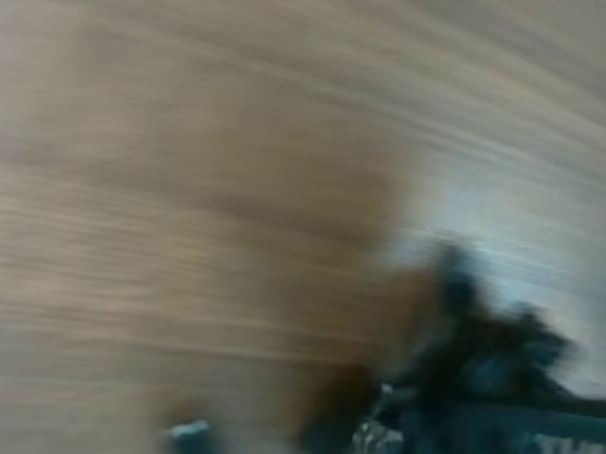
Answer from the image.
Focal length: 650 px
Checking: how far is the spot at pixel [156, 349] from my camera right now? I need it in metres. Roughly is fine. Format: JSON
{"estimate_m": 0.24}

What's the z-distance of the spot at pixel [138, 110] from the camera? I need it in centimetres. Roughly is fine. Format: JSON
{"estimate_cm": 23}

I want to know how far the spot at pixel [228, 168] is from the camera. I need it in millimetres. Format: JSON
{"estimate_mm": 242}

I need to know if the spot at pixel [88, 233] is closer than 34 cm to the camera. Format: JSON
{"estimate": true}

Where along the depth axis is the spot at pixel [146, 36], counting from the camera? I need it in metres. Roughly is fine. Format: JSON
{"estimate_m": 0.22}

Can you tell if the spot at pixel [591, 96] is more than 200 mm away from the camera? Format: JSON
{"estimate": true}

